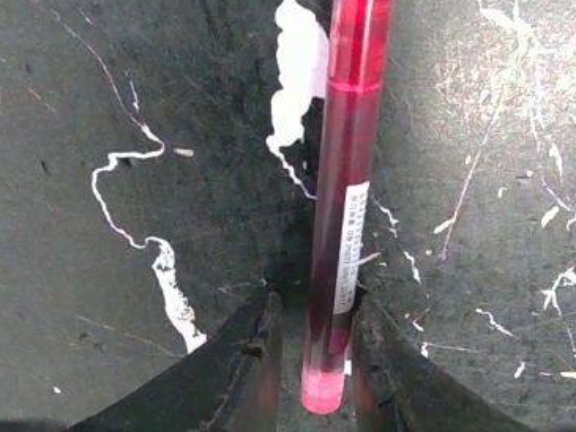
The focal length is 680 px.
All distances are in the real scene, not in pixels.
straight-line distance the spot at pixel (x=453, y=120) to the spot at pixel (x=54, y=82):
0.075 meters
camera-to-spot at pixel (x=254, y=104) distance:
0.128 meters
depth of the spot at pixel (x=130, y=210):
0.141 meters
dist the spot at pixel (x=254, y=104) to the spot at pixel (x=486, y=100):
0.043 meters
